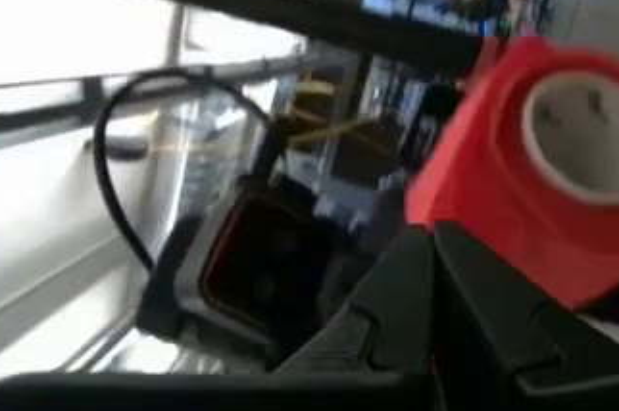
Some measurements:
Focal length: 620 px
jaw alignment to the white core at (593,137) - Right 3.5 cm, then up 1.2 cm
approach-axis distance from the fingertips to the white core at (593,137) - 2.6 cm
